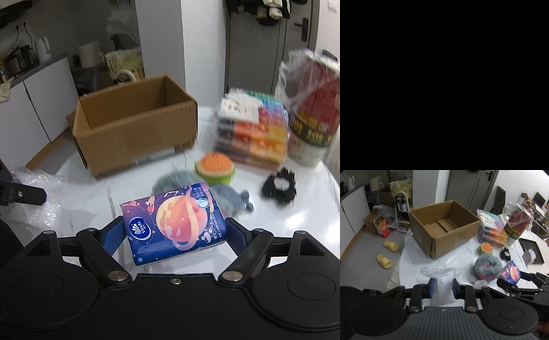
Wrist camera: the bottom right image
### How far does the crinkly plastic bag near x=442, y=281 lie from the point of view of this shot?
It's 13.8 centimeters away.

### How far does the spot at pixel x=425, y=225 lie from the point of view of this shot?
It's 37.0 centimeters away.

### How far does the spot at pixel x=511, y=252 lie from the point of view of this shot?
It's 39.6 centimeters away.

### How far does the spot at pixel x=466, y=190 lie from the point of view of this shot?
It's 140.9 centimeters away.

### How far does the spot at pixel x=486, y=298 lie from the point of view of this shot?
It's 7.4 centimeters away.

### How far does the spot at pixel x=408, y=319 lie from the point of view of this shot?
It's 4.9 centimeters away.

